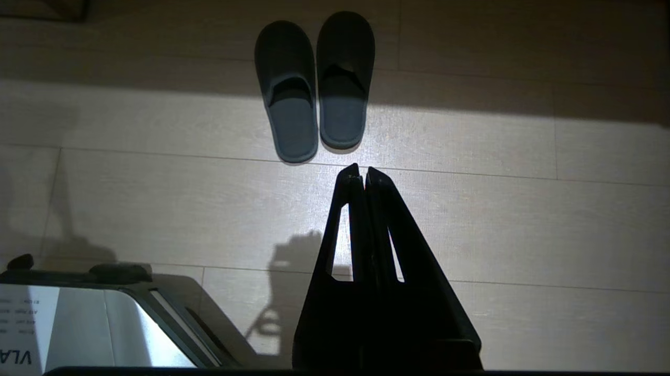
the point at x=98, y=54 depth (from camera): 65 cm
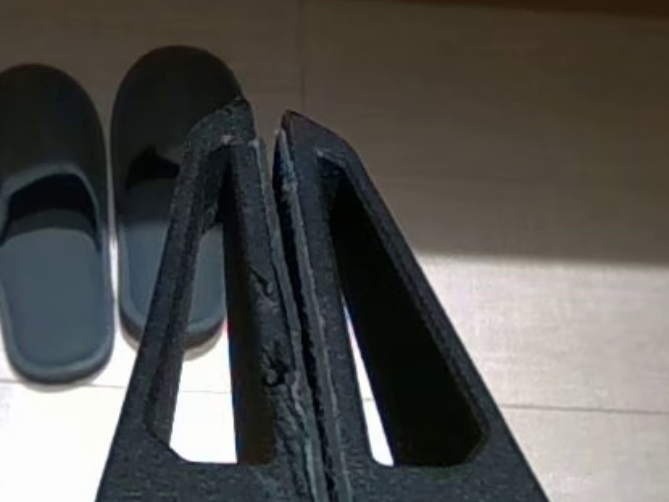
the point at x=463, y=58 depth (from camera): 93 cm
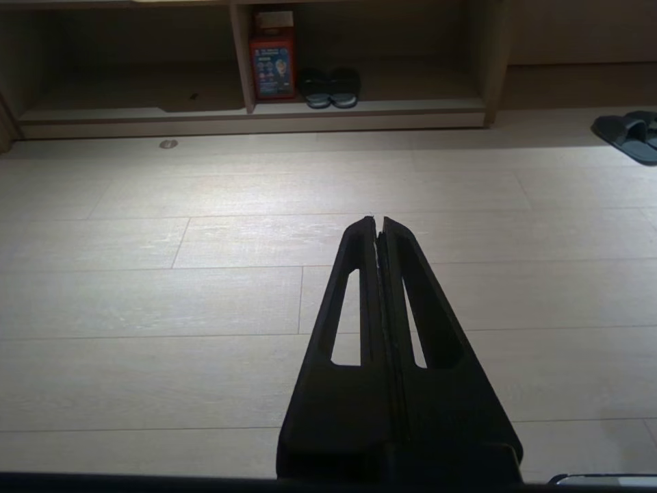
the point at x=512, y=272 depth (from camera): 102 cm
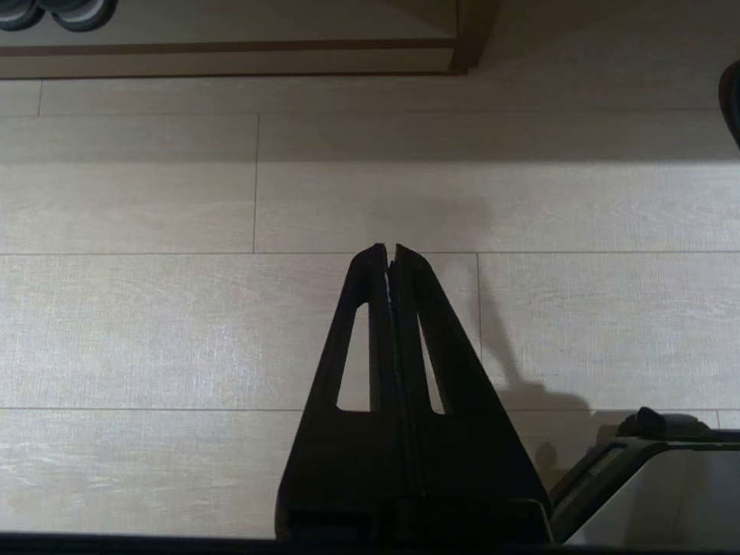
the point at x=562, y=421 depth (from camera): 62 cm
